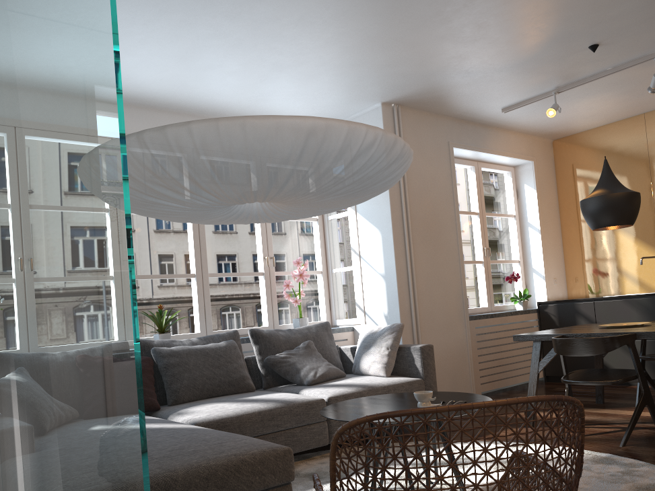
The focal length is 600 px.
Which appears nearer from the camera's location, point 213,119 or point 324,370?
point 213,119

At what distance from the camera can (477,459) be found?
1.38m

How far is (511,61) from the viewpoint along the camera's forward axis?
4.74 meters

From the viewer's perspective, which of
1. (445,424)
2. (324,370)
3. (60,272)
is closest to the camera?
(60,272)

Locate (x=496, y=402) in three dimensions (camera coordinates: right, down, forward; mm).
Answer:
(399, 371, 1381)

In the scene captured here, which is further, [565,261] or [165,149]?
[565,261]

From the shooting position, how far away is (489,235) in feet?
171

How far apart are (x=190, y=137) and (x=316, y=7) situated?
6.49ft

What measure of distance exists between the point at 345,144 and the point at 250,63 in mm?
2451

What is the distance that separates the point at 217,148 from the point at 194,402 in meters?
2.31

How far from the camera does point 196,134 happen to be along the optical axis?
6.73 feet

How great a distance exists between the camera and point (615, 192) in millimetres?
4270

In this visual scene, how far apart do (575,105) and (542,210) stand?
4.44 ft

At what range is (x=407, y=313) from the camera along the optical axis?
17.3ft

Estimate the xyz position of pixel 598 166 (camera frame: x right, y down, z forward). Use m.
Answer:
(3.05, -0.88, 6.76)

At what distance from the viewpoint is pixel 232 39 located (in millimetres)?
3994

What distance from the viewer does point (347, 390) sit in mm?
4040

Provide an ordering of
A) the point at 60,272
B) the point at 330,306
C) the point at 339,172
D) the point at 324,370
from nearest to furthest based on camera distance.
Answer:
the point at 60,272 < the point at 339,172 < the point at 324,370 < the point at 330,306

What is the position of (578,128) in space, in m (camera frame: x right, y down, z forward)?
(2.81, -1.31, 6.76)

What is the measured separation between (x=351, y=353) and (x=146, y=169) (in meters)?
3.26

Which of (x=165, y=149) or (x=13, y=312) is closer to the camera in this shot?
(x=13, y=312)

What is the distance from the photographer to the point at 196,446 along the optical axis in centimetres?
248

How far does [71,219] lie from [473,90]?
4781 mm
